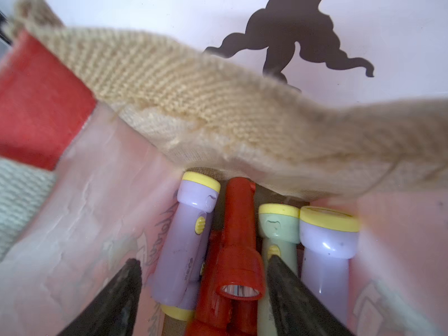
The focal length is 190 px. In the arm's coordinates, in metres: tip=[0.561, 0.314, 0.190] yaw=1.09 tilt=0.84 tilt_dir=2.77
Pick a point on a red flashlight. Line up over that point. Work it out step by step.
Red flashlight: pixel (241, 270)
Spot straight below the gripper: (215, 255)
Error right in the image ≈ 0.021 m
Error up in the image ≈ -0.008 m
Image right, in the arm's axes = (cos(yaw), sin(yaw)) = (cos(1.09), sin(1.09)) = (0.462, 0.887)
Image up, in the arm's axes = (-sin(yaw), cos(yaw)) = (-0.887, 0.462)
Move = error right * image right + error up * image up = 0.021 * (0.462, 0.887) + (-0.008) * (-0.887, 0.462) = (0.017, 0.015) m
New position = tip + move = (0.561, 0.314) + (0.017, 0.015) = (0.578, 0.329) m
Distance to move = sqrt(0.017^2 + 0.015^2) = 0.023 m
Already lined up (within 0.02 m)? 0.023 >= 0.02, so no
